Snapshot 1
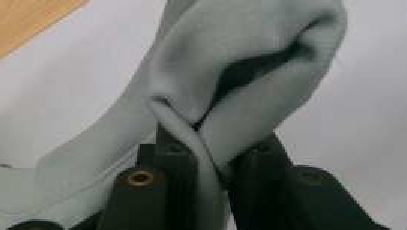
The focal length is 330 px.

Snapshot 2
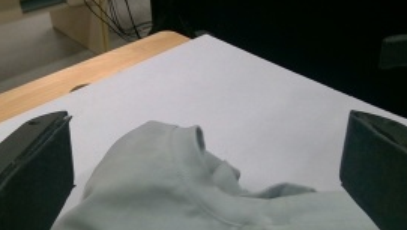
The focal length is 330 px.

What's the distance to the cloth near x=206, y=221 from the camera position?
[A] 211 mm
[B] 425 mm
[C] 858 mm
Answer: A
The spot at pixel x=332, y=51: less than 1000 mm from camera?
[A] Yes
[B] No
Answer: A
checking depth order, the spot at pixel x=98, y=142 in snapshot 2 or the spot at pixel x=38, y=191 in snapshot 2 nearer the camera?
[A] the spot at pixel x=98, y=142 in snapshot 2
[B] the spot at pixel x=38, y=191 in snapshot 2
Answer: B
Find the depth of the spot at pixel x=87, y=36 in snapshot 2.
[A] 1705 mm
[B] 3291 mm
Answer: A
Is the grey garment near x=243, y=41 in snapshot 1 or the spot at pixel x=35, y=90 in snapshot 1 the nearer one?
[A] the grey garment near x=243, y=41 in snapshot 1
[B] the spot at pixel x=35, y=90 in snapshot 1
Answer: A
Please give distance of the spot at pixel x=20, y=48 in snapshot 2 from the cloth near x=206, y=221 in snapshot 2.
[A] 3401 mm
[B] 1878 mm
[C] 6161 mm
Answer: B
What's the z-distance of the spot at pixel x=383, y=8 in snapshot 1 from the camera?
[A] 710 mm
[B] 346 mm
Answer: B
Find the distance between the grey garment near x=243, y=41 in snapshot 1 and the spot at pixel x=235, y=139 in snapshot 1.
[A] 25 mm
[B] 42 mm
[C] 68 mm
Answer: A
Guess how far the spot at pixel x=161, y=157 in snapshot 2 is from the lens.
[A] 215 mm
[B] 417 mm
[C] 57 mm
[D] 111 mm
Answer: A
